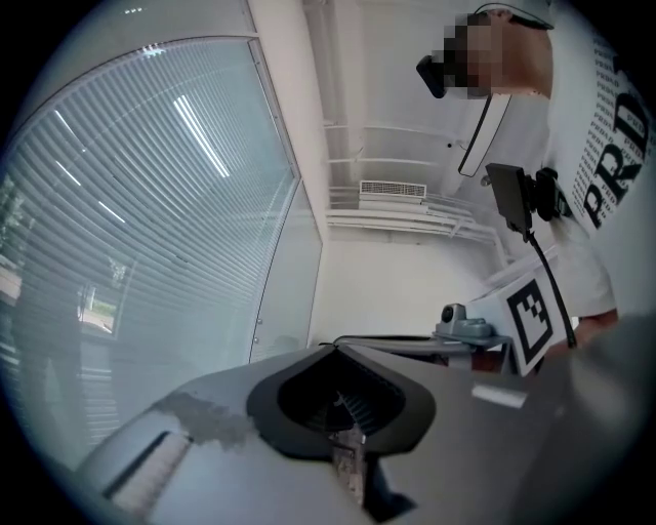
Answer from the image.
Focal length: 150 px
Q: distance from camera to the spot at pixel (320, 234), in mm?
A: 2094 mm
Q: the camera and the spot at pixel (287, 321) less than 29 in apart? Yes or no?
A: No
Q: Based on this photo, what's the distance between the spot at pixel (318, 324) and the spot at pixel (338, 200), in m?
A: 1.855 m
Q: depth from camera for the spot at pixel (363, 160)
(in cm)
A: 161.2 cm
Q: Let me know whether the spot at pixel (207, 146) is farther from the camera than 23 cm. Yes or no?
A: Yes
